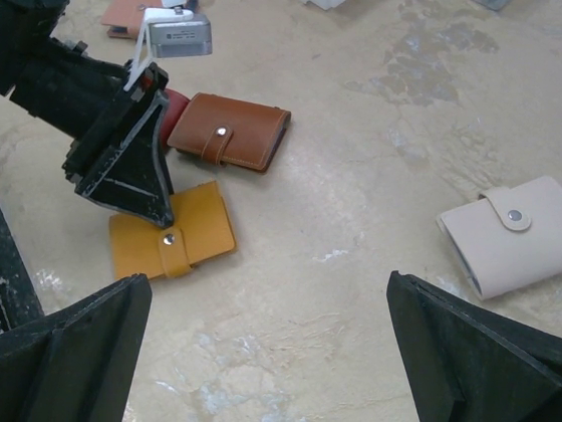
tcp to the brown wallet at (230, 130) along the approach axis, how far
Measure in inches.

Around 10.6 inches forward.

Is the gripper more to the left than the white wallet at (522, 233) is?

yes

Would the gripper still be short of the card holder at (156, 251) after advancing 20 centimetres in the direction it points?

no

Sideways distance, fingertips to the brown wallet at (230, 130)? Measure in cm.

Something like 3.7 centimetres left.

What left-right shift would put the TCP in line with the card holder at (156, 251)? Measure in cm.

Roughly 9.7 centimetres left.

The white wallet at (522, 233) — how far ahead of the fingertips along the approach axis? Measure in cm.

Around 14.0 centimetres forward.

